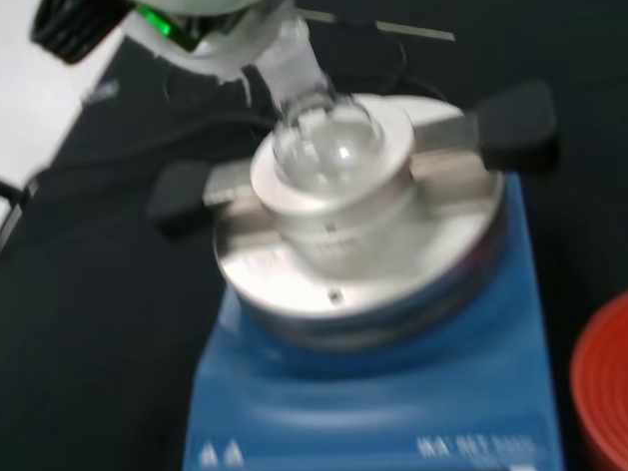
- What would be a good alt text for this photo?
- A round-bottomed glass flask sits in a silver metal holder on top of a blue lab device on a dark surface.
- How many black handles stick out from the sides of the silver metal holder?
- Two
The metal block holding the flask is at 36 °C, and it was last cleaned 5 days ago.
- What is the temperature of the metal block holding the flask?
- 36 °C
- what depth is the blue heater at (373, 415) at
- 25.8 cm
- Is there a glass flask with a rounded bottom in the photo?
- Yes, there is
